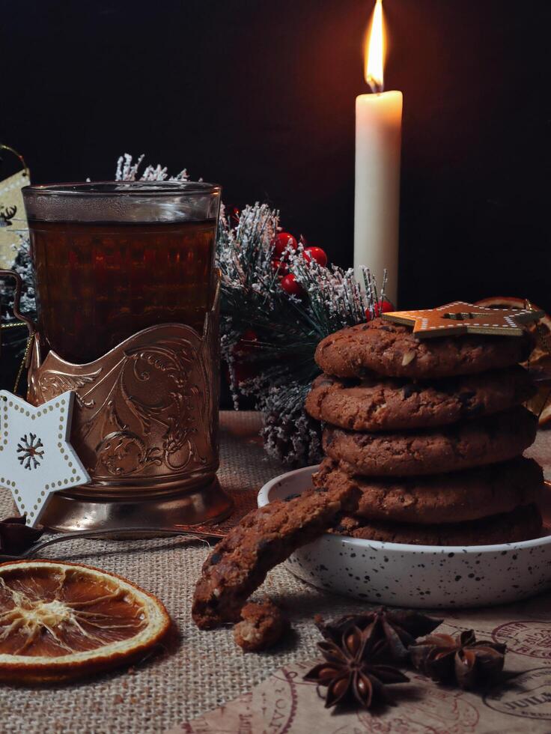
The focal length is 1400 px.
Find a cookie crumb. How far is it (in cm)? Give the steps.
Position in the image: (260, 626)
Endpoints: (236, 644), (280, 610)
Apparent span = √((280 - 236)² + (644 - 610)²) = 56 px
Real span ≈ 1.6 cm
Distance from the camera = focal length · real span / apparent span = 1400 · 1.6 / 56 = 40.0 cm
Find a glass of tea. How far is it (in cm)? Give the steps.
Position in the image: (119, 261)
Endpoints: (37, 298), (218, 214)
Apparent span = √((218 - 37)² + (298 - 214)²) = 200 px
Real span ≈ 7.0 cm
Distance from the camera = focal length · real span / apparent span = 1400 · 7.0 / 200 = 49.0 cm
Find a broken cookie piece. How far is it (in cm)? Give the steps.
Position in the image: (262, 550)
Endpoints: (192, 611), (350, 484)
Apparent span = √((350 - 192)² + (611 - 484)²) = 203 px
Real span ≈ 6.2 cm
Distance from the camera = focal length · real span / apparent span = 1400 · 6.2 / 203 = 42.8 cm
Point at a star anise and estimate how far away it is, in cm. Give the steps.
Position in the image: (384, 629)
Endpoints: (318, 628), (441, 623)
Apparent span = √((441 - 318)² + (628 - 623)²) = 123 px
Real span ≈ 3.6 cm
Distance from the camera = focal length · real span / apparent span = 1400 · 3.6 / 123 = 41.0 cm
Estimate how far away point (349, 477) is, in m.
0.446
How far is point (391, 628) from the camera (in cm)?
40.6
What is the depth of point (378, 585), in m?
0.434
